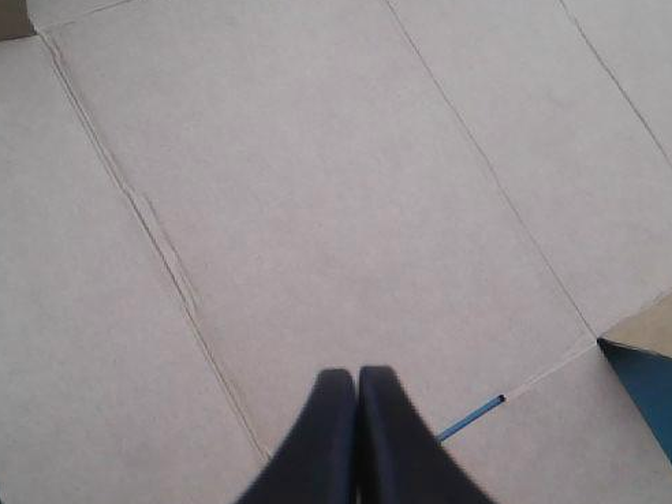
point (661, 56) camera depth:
40.2 cm
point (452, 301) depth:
34.1 cm
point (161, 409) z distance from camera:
29.8 cm
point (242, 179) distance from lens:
33.5 cm
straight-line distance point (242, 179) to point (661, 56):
26.3 cm
